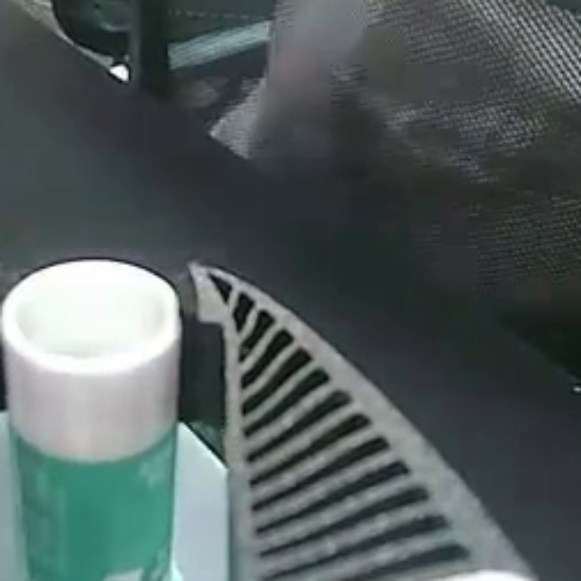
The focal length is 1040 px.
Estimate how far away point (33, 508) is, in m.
0.130
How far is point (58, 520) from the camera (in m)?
0.128
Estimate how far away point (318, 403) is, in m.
0.106
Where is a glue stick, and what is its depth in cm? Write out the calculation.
Location: (95, 545)
Opposite edges: (14, 492), (173, 492)
Size in the image = 173 - 14 = 159 px
True size ≈ 2.0 cm
Depth = focal length * true size / size in the image = 1040 * 2.0 / 159 = 13.1 cm
